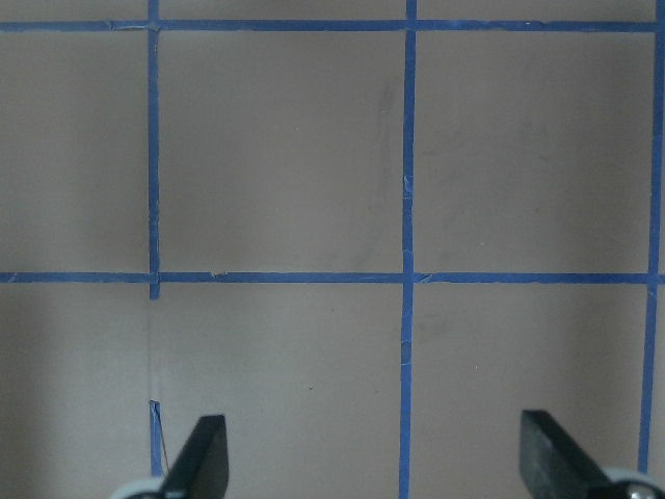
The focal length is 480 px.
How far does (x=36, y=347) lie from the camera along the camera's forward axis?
0.47 meters

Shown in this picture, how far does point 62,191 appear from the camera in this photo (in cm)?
46.3

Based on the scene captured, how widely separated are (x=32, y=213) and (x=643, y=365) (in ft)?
2.03

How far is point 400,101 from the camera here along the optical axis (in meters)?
0.46

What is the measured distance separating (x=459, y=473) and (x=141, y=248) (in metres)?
0.39

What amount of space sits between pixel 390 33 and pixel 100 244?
0.34 m

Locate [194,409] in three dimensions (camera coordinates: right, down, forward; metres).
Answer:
(-0.142, 0.161, 0.475)

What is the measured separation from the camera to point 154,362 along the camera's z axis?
472mm

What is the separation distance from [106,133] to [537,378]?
1.586ft

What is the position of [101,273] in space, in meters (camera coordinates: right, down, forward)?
(-0.231, 0.027, 0.468)

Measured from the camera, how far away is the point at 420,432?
0.48 m

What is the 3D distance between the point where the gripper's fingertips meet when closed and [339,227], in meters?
0.32

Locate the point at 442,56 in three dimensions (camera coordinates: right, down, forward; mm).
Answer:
(98, -180, 457)

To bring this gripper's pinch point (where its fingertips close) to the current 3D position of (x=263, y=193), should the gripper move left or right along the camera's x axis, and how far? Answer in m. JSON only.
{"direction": "left", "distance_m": 0.084}

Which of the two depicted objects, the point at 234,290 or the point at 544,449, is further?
the point at 234,290

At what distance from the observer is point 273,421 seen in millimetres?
476

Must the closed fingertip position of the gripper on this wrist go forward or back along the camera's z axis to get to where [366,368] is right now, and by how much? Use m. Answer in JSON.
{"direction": "forward", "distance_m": 0.314}

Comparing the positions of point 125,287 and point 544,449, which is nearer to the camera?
point 544,449

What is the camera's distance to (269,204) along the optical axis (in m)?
0.47

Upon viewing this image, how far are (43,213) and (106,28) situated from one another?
0.19m

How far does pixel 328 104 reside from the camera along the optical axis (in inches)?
18.08

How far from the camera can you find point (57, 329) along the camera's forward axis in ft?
1.54

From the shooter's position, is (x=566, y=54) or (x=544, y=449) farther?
(x=566, y=54)

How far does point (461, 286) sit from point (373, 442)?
0.18 metres

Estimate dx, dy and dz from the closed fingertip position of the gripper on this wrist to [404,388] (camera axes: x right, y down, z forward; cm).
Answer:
(5.4, 8.0, 31.5)
